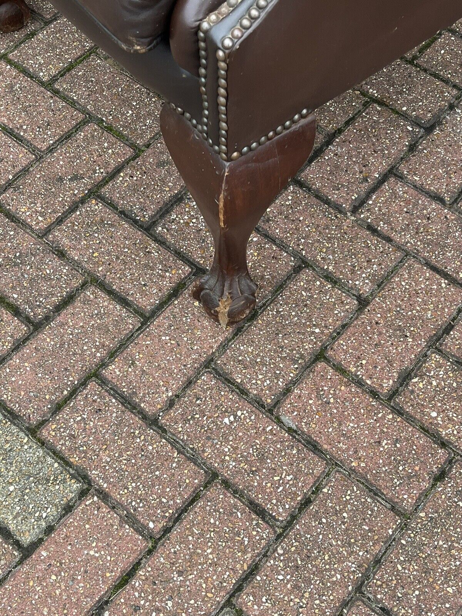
Query: What's the actual width across the ball and claw foot at pixel 226,296? In m, please. Round it.
Result: I'd put it at 0.08 metres.
